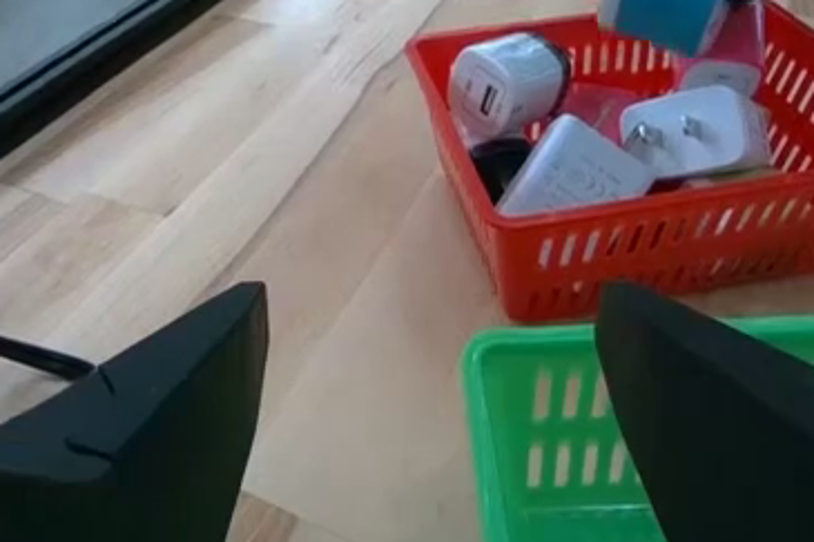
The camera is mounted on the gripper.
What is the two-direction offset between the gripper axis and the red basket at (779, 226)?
11.7 cm to the right, then 3.5 cm down
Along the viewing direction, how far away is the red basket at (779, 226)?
22.5 cm
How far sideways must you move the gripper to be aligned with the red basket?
11.7 cm to the right
